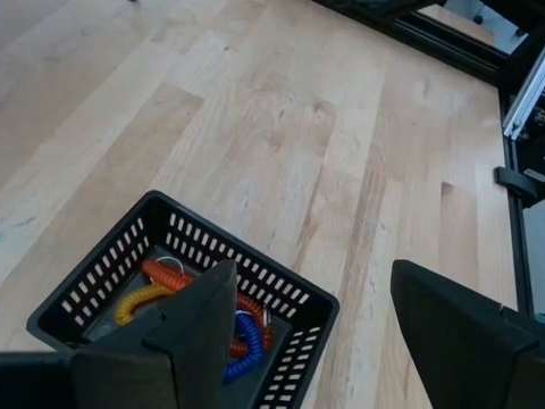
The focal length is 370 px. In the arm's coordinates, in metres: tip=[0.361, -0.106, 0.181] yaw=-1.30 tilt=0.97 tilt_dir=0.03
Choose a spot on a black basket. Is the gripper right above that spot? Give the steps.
Black basket: pixel (160, 225)
Going straight down, the gripper lands at: (208, 374)
Error right in the picture ≈ -0.051 m
Error up in the picture ≈ 0.098 m
Picture right, in the arm's axes = (cos(yaw), sin(yaw)) = (cos(-1.30), sin(-1.30)) = (0.267, -0.964)
Picture up, in the arm's axes = (-sin(yaw), cos(yaw)) = (0.964, 0.267)
Move = error right × picture right + error up × picture up = -0.051 × (0.267, -0.964) + 0.098 × (0.964, 0.267) = (0.081, 0.075) m
Goal = tip + move = (0.361, -0.106) + (0.081, 0.075) = (0.442, -0.031) m
Length of the move = √(0.081² + 0.075²) = 0.110 m
Lined up (within 0.02 m)? 0.110 ≥ 0.02, so no
